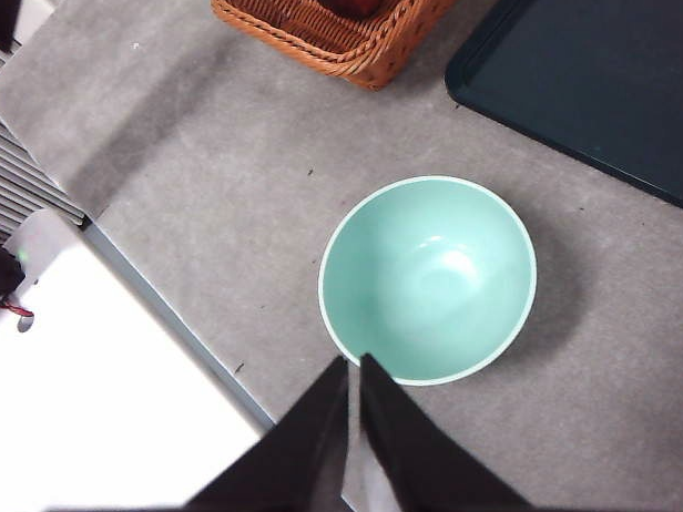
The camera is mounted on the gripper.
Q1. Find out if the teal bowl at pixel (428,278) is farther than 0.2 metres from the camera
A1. yes

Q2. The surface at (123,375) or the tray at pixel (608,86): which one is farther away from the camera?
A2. The more distant is the surface at (123,375).

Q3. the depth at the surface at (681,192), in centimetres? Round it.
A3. Approximately 28 centimetres.

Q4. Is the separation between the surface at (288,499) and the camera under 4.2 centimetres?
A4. no

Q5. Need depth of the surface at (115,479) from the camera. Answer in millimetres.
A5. Around 358 millimetres.

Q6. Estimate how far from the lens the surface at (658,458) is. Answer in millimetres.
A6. Roughly 247 millimetres.

